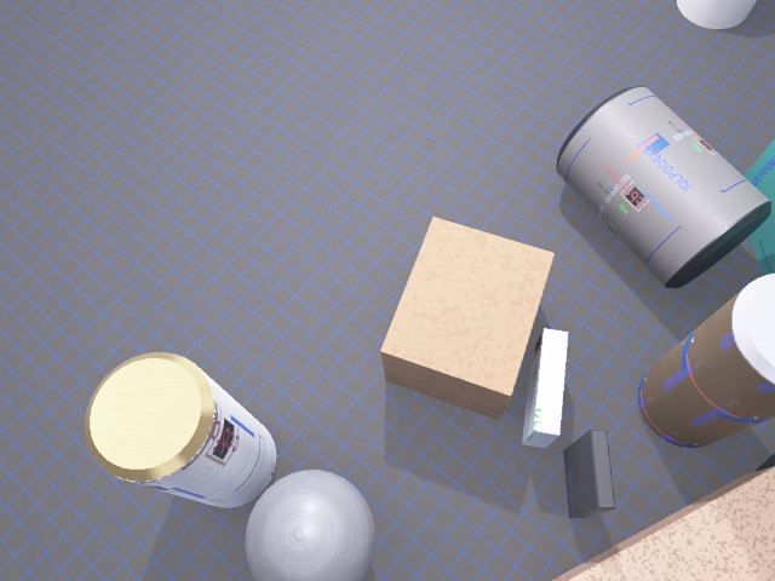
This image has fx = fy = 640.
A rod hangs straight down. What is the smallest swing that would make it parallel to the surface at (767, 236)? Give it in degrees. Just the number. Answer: 0
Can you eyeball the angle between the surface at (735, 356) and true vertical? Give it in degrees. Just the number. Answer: 0
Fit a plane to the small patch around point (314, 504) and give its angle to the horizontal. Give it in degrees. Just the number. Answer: 26
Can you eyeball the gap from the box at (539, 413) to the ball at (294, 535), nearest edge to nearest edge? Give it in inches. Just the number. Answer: 3.7
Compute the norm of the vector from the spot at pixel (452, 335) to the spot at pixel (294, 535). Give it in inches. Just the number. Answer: 5.0
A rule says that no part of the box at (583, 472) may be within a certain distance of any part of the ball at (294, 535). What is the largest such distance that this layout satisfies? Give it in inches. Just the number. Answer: 4.2
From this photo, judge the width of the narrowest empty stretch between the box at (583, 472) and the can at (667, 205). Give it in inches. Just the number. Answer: 4.3
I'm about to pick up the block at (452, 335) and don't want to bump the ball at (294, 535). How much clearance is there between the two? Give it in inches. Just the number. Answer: 2.6
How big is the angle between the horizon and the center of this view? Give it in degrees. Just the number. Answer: 67
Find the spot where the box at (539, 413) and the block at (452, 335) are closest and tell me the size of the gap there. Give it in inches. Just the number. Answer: 0.3
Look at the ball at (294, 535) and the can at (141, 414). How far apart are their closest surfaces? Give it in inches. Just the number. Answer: 0.4
